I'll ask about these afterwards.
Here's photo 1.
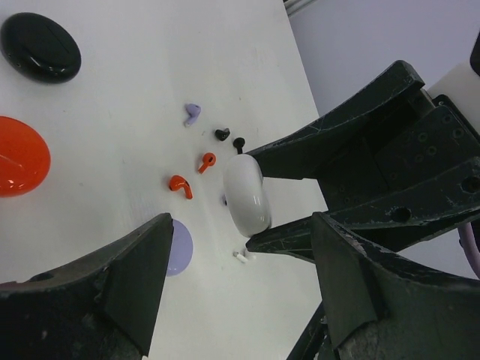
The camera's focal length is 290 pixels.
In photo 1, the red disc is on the left.
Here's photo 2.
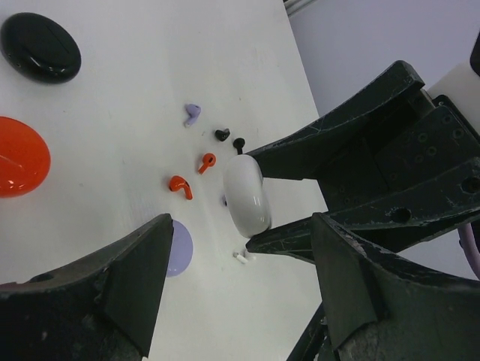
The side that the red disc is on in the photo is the left.
